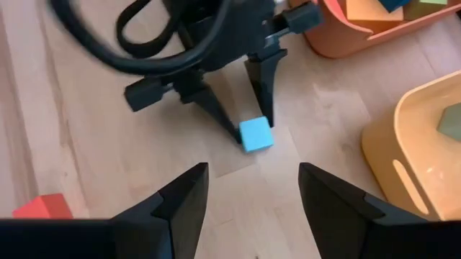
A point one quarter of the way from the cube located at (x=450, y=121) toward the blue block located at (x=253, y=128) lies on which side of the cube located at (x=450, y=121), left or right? left
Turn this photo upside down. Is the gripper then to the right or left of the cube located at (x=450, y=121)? right
